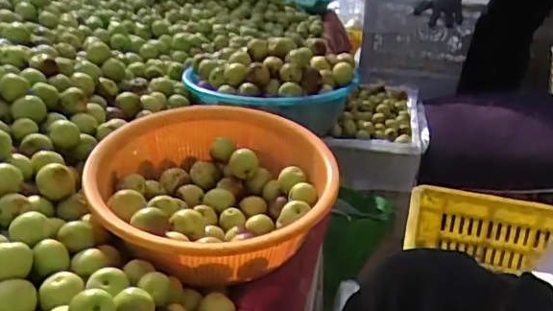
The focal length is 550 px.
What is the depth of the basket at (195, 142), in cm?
63.5
